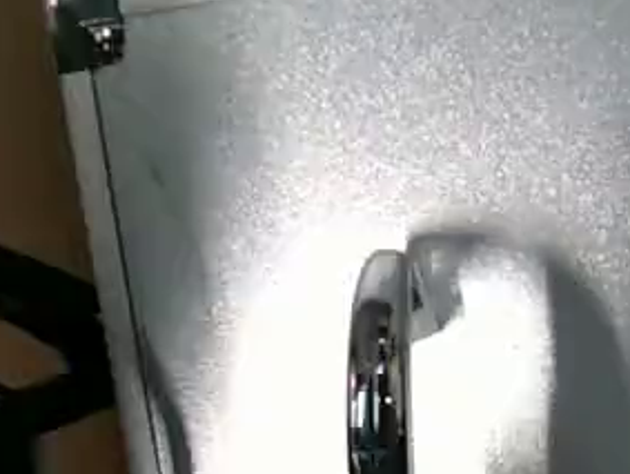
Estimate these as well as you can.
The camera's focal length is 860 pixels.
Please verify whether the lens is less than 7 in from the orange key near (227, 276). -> I can't see the orange key here.
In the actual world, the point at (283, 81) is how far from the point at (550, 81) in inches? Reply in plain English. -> The distance from the point at (283, 81) to the point at (550, 81) is 2.1 in.
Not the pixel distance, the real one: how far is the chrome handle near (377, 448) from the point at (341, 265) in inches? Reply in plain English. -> The distance of the chrome handle near (377, 448) from the point at (341, 265) is about 2.2 in.
